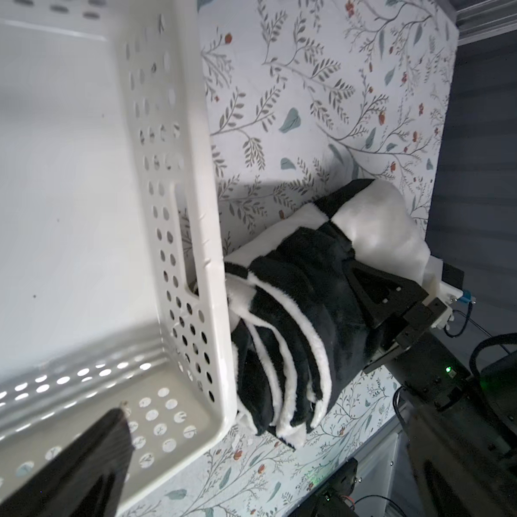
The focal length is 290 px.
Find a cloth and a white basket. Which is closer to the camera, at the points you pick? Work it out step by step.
Cloth: pixel (305, 343), depth: about 23.7 cm
White basket: pixel (81, 76), depth: about 17.6 cm
Comparison: 17.6 < 23.7
Answer: white basket
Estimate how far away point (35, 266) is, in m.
0.178
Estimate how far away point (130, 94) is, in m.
0.181
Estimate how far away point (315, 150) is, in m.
0.318
